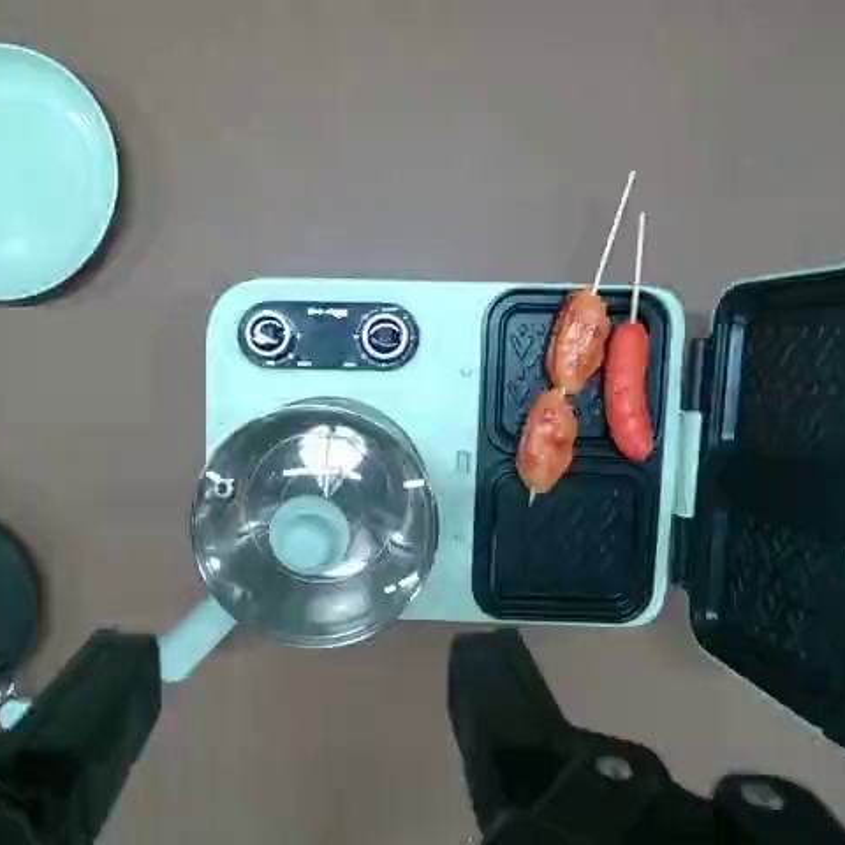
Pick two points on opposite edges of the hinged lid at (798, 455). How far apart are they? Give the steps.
True size ≈ 25.4 cm
Endpoints: (798, 275), (798, 713)
Apparent size = 713 − 275 = 438 px
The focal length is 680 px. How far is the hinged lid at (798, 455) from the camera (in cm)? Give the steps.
Distance from the camera = focal length × true size ÷ apparent size = 680 × 25.4 ÷ 438 = 39.4 cm
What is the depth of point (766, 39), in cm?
52.3
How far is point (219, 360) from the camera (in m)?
0.512
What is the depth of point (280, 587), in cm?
43.0
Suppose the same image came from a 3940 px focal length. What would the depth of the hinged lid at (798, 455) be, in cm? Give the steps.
Distance from the camera = focal length × true size ÷ apparent size = 3940 × 25.4 ÷ 438 = 228.5 cm
